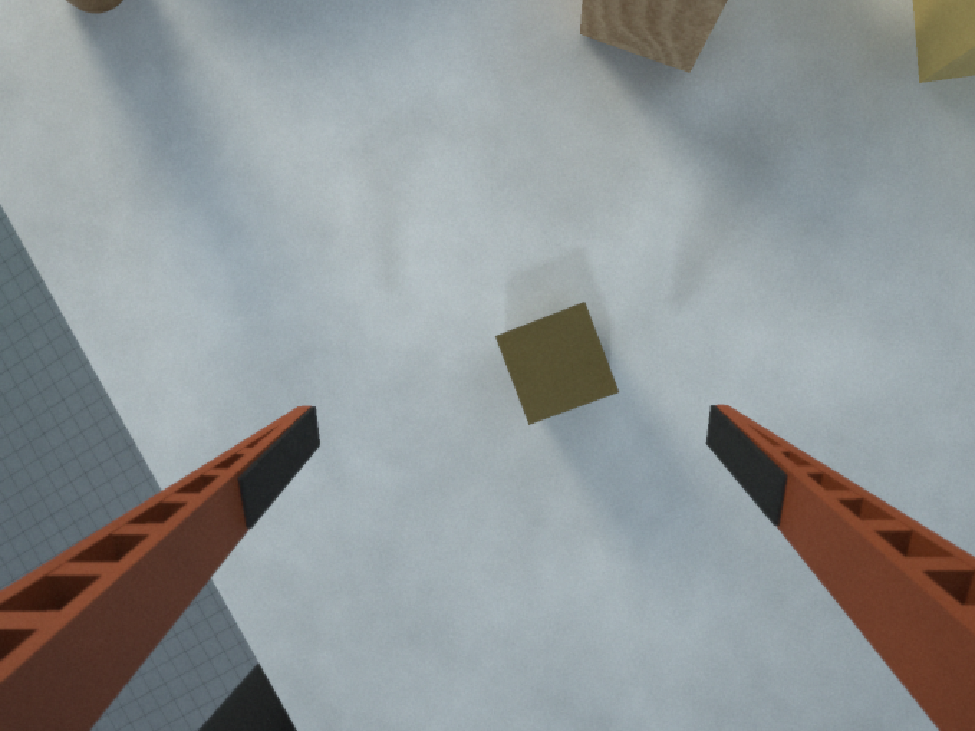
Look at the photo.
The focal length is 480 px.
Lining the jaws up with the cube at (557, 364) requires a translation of 1.5 cm to the right and 0.8 cm up.
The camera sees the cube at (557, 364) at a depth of 15.8 cm.
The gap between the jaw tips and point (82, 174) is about 22.1 cm.
